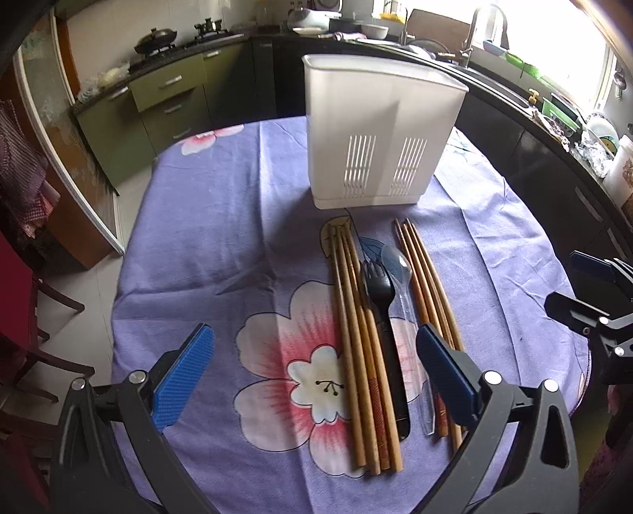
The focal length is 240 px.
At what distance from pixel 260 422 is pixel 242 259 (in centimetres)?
15.2

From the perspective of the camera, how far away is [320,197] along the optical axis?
251mm

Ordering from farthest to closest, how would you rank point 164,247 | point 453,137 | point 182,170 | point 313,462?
point 453,137 > point 182,170 > point 164,247 > point 313,462

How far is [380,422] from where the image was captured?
15.2 centimetres

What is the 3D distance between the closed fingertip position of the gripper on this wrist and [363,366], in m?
0.080

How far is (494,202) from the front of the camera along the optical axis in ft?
0.954

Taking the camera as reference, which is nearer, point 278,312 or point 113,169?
point 278,312

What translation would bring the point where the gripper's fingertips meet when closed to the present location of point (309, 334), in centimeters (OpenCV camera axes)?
(-0.3, 2.8, 6.6)

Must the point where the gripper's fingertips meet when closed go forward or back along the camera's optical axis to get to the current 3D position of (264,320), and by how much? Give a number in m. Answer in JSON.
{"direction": "forward", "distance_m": 0.071}

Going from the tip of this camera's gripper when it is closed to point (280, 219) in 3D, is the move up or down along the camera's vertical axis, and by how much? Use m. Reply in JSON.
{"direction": "up", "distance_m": 0.077}

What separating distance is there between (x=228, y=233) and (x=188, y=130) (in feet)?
5.470

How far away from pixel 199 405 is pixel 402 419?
6.54 inches

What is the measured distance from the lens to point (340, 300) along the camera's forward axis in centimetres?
21.0

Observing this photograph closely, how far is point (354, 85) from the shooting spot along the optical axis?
14.6 centimetres

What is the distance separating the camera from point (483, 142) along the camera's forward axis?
1.952 ft

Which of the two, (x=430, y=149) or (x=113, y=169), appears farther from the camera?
(x=113, y=169)

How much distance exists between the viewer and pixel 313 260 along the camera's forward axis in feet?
0.769

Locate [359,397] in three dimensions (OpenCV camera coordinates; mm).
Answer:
(35, 108, 166)

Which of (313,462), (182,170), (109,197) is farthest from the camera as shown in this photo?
(109,197)

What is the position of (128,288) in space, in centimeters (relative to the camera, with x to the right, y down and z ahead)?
(-20.6, 3.3, 21.2)

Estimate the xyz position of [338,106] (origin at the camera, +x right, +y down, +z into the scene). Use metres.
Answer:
(0.018, -0.118, 0.161)

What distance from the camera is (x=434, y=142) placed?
197 mm

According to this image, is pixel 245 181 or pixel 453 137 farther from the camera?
pixel 453 137

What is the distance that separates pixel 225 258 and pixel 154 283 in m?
0.086

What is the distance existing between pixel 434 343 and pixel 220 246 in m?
0.219

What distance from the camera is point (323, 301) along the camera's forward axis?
0.699 feet

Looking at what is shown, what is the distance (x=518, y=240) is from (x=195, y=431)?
43.8 cm
